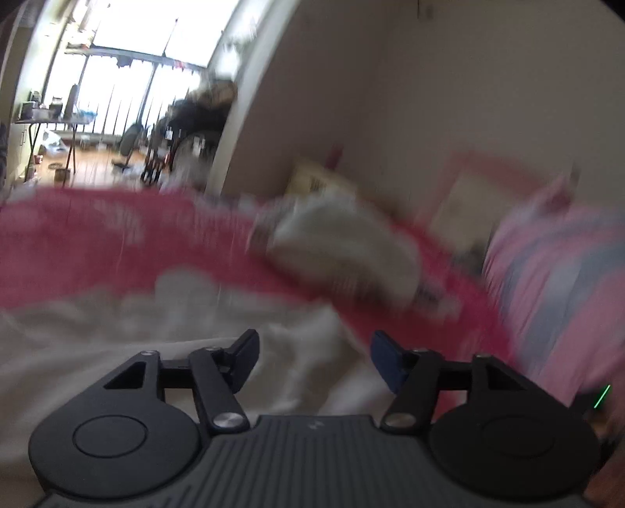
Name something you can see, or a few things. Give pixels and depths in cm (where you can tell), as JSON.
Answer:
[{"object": "cream garment", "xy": [116, 344], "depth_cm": 25.5}, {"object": "folding table", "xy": [51, 121]}, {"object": "pale wall", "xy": [390, 97], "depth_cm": 162.4}, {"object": "wooden floor", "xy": [97, 164]}, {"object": "bright window", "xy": [138, 46]}, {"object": "red blanket", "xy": [97, 242], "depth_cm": 37.8}]

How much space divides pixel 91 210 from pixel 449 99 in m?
1.744

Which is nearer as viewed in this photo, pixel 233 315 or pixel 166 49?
pixel 233 315

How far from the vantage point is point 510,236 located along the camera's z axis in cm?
84.4

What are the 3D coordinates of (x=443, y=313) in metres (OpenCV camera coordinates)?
(0.309, 0.112, 0.650)

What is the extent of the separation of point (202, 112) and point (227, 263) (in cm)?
173.1

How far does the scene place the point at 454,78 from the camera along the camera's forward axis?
1310mm

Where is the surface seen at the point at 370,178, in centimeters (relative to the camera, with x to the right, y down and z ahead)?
(34.8, -56.5, 177.3)

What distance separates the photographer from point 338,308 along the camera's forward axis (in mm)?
505

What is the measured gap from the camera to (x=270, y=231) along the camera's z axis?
1.974 feet

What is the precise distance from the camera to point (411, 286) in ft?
2.035

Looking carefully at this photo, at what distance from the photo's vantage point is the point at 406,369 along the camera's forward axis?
0.097 meters

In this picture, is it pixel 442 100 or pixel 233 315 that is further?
pixel 442 100

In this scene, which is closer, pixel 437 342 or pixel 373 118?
pixel 437 342

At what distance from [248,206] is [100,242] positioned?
44.1cm

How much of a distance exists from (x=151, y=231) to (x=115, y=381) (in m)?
0.480

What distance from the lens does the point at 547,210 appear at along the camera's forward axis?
2.497 ft

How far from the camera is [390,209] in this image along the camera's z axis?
1540mm
